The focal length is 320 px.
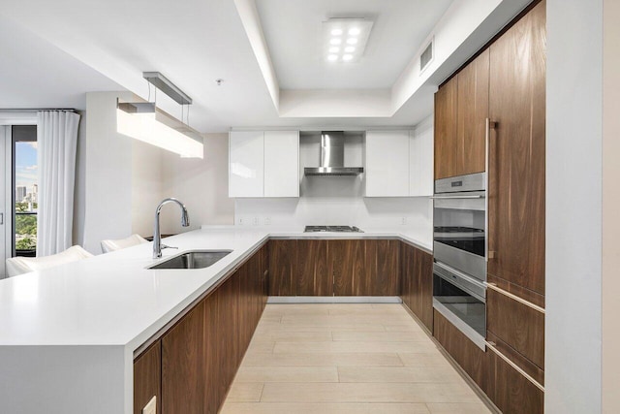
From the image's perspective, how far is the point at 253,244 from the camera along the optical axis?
2.73m

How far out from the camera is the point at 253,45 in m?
2.06

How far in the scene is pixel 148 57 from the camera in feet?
7.24

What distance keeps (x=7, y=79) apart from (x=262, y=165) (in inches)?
107

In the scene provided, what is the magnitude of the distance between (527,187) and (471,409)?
132cm

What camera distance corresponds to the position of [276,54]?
282cm

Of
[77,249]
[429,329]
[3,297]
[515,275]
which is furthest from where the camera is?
[429,329]

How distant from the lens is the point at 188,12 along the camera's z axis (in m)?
1.65

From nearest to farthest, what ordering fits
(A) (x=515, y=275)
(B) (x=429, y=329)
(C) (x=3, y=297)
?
(C) (x=3, y=297)
(A) (x=515, y=275)
(B) (x=429, y=329)

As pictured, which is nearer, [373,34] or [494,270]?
[494,270]

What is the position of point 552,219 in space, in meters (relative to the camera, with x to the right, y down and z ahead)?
(0.91, 0.05, 1.22)

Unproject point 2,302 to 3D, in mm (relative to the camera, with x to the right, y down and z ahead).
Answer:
(-1121, 346, 1184)

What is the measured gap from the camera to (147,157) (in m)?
4.13

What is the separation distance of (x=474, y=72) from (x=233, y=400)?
2.50 metres

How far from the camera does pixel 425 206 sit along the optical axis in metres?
4.45

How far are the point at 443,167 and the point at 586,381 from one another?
1.70 metres

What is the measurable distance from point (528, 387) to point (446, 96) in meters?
1.95

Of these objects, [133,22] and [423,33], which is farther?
[423,33]

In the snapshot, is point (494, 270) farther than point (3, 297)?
Yes

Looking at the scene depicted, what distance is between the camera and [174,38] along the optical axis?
1.93 meters

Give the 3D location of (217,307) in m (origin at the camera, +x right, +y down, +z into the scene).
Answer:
(-0.49, 0.53, 1.70)

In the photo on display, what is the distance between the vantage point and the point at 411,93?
2912 millimetres

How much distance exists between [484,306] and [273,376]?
143cm
